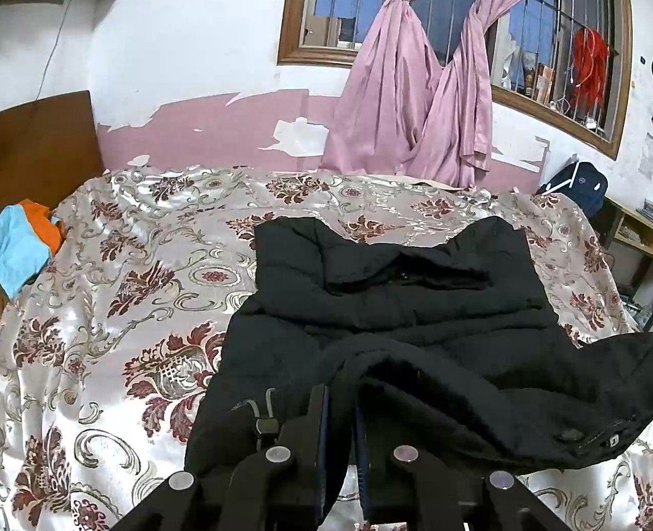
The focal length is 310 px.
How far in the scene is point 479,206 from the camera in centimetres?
112.6

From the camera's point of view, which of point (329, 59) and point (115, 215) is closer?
point (115, 215)

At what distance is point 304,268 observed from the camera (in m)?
0.48

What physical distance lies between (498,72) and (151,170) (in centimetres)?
149.8

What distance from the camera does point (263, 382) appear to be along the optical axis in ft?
0.96

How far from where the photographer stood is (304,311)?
402 millimetres

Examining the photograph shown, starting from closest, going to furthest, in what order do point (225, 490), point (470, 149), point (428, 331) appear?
point (225, 490), point (428, 331), point (470, 149)

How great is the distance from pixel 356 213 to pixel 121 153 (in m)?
1.17

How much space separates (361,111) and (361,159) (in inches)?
8.11

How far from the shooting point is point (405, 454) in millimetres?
66

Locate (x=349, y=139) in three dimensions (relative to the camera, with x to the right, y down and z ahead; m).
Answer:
(0.086, -0.516, 1.197)

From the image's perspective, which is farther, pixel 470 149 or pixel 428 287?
pixel 470 149

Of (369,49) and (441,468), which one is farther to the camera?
(369,49)

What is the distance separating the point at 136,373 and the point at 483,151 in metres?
1.35

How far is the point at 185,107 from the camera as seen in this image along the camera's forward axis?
44.16 inches

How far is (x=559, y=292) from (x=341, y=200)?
2.311 feet

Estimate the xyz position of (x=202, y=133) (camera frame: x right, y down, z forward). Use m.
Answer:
(-0.528, -0.583, 1.189)

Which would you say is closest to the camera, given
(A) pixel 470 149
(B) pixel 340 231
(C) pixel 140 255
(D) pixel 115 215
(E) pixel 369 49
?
(C) pixel 140 255

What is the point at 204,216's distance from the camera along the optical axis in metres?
0.66

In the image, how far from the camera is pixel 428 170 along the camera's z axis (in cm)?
121.5

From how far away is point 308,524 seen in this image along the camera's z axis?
0.05 metres

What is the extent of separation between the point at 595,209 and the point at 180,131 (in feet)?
5.88

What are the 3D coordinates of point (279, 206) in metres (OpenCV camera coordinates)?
(-0.139, -0.178, 0.915)
